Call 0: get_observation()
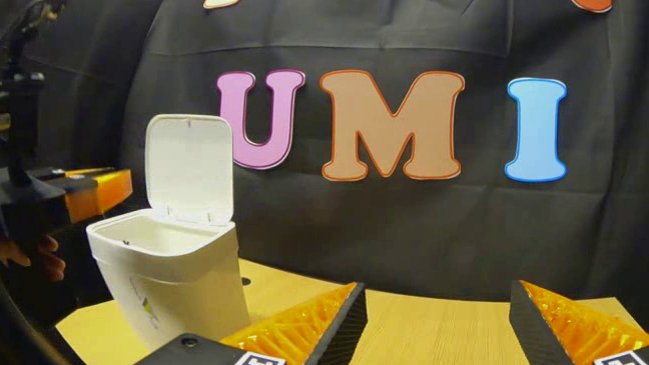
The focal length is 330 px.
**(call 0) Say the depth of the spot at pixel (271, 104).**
About 0.919 meters from the camera.

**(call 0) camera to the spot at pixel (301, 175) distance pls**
It's 0.910 meters away.

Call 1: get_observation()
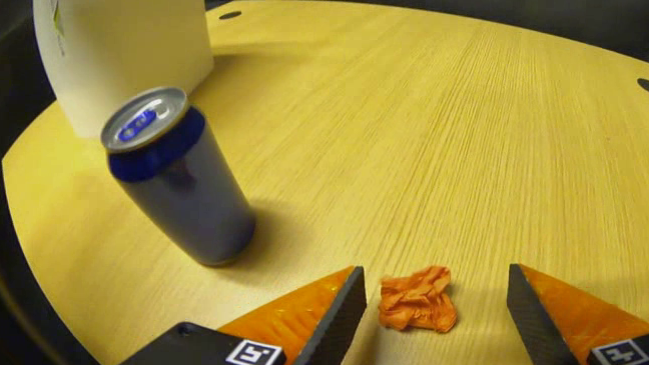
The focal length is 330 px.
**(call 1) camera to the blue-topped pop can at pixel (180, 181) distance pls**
Close to 0.149 meters.

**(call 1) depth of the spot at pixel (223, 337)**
Maybe 0.092 meters.

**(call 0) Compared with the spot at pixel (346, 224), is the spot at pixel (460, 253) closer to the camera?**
Yep.

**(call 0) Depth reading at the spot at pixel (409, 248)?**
I'd say 0.810 meters.

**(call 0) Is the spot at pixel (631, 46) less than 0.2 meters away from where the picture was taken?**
Nope.

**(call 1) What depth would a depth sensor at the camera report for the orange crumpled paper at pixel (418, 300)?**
0.155 meters, roughly.

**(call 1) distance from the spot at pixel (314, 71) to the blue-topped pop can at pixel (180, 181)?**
It's about 0.274 meters.

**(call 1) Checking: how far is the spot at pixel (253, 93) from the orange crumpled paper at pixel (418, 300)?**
That's roughly 0.295 meters.

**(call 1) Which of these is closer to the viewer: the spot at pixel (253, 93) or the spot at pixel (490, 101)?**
The spot at pixel (490, 101) is nearer.

